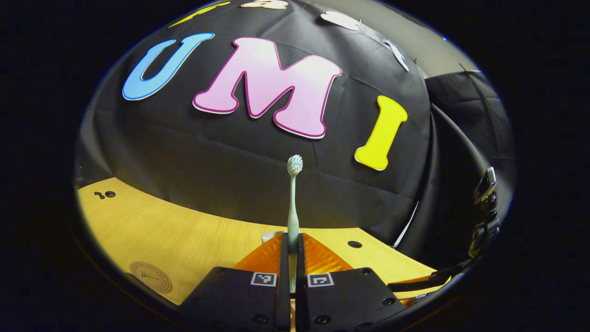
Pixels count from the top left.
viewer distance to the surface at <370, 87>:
16 inches
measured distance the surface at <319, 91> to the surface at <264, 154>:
10 inches
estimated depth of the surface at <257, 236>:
14 inches
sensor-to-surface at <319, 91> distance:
14 inches
